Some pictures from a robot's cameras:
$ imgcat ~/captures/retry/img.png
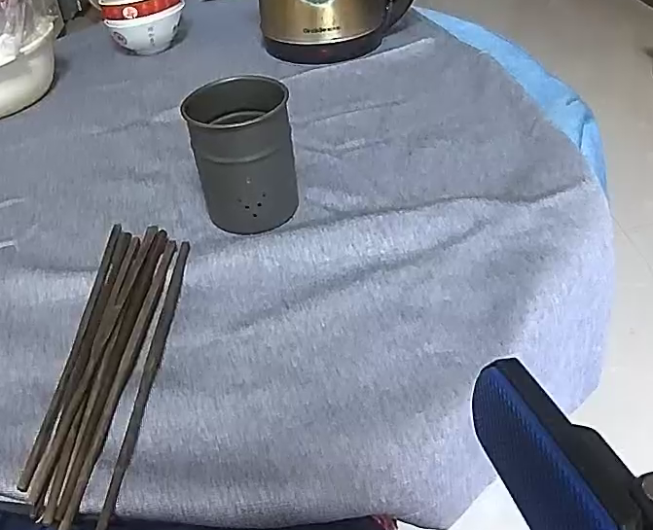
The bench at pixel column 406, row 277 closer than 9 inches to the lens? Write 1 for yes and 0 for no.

0

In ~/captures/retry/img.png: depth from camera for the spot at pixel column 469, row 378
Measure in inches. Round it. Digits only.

14

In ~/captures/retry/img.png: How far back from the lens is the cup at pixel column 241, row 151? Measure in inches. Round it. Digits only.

16

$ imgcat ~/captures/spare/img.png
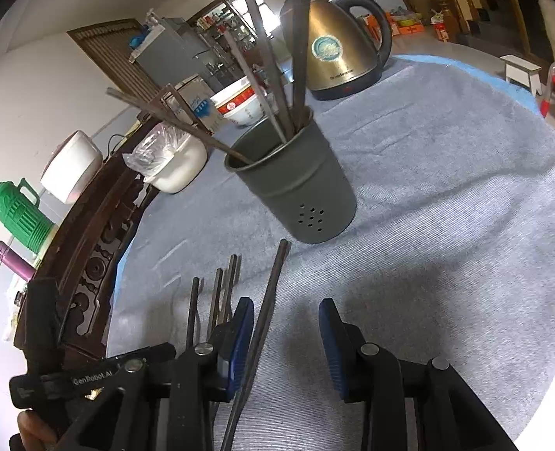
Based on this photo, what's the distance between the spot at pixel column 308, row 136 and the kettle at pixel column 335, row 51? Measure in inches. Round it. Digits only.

12

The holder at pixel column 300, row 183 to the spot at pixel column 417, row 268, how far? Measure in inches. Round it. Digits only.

4

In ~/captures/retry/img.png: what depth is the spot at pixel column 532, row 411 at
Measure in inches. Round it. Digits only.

4

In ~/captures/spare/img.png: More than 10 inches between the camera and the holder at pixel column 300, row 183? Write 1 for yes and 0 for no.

0

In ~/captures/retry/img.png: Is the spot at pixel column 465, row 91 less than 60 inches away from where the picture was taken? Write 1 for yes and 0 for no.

1

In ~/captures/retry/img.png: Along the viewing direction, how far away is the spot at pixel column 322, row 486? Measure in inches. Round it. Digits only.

12

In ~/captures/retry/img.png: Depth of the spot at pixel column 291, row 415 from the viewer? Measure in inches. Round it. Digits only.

13

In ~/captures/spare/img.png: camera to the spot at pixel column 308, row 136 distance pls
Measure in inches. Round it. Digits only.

6

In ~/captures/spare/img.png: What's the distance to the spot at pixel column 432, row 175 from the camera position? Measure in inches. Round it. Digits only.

7

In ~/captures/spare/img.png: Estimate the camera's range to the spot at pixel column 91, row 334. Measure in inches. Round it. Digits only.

16

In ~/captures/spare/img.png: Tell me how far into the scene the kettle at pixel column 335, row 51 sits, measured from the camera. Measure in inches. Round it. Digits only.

13

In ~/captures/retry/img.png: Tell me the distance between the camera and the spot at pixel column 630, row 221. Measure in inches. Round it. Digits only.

52

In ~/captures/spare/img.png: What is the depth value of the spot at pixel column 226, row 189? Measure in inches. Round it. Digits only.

16

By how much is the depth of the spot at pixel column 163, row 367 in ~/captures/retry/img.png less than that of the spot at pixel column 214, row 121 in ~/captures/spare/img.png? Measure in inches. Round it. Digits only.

67

